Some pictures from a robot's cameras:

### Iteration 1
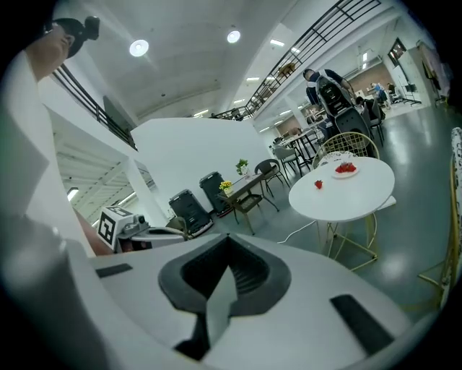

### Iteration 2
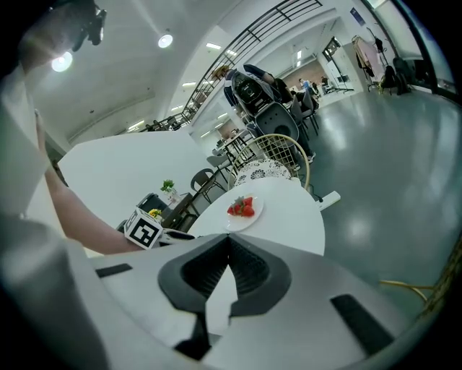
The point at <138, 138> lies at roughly 2.6m from the camera.
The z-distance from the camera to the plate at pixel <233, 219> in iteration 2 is 0.3m.
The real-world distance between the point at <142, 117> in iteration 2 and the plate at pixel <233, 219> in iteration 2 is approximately 7.7m.
